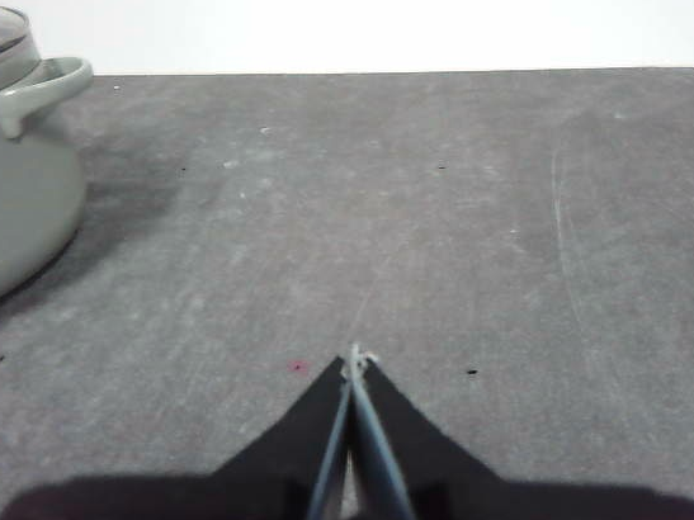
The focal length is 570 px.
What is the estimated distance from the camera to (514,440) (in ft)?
0.84

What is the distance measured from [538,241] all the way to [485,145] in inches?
6.62

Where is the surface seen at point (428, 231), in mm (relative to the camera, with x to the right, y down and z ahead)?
(58, -21, 408)

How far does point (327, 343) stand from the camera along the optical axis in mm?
315

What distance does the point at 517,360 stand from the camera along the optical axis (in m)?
0.30

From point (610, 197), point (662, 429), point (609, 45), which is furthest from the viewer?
point (609, 45)

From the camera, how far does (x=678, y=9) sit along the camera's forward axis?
0.67 meters

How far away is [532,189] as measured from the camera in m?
0.45

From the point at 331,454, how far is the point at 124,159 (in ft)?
1.63

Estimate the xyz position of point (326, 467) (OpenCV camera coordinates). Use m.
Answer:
(-0.003, 0.031, 0.087)

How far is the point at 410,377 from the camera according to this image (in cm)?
29.1

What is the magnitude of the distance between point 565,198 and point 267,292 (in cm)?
24.4

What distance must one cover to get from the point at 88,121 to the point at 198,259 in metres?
0.32

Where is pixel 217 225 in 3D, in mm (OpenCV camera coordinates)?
(-96, -26, 426)

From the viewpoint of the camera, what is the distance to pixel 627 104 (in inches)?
23.80

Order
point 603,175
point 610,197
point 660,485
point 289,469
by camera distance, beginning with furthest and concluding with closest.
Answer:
point 603,175
point 610,197
point 660,485
point 289,469

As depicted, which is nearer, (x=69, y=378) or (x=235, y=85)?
(x=69, y=378)

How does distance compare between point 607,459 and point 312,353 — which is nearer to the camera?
point 607,459

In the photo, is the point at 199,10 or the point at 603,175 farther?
the point at 199,10

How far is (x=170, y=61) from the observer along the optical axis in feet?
2.43

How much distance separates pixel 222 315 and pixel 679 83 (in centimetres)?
61.0

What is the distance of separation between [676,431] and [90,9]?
0.76 m

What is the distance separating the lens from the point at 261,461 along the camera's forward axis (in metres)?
0.08
